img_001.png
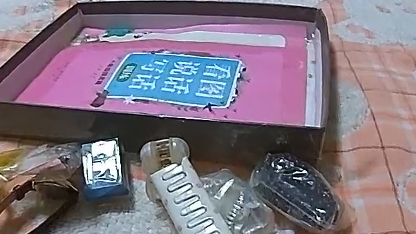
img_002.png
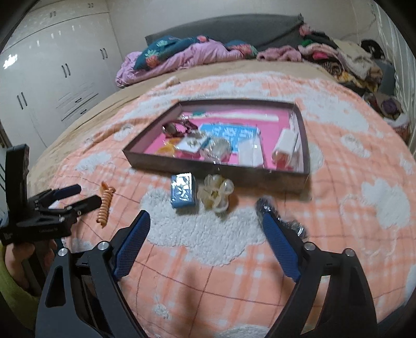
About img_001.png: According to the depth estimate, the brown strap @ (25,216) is 30.4 centimetres from the camera.
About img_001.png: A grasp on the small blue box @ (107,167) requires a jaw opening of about 3.2 centimetres.
